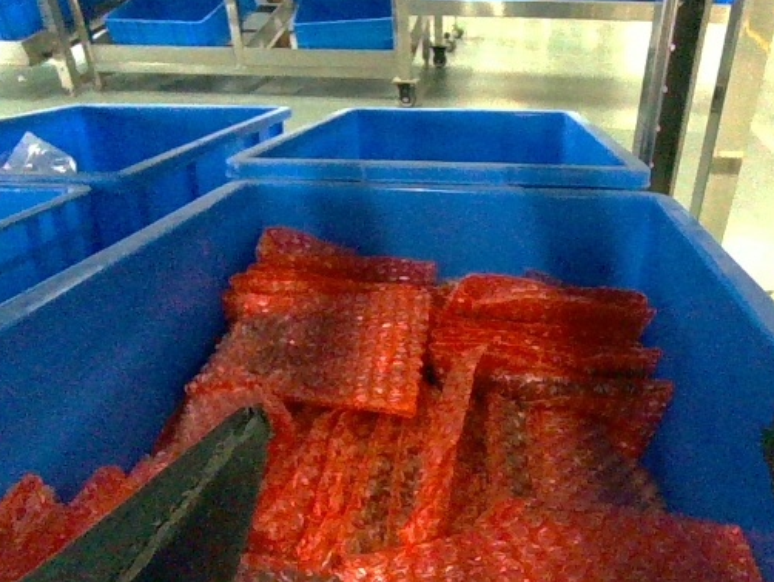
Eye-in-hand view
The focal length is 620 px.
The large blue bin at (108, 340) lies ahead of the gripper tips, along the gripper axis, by eighteen centimetres.
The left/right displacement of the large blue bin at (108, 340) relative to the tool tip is nineteen centimetres to the left.
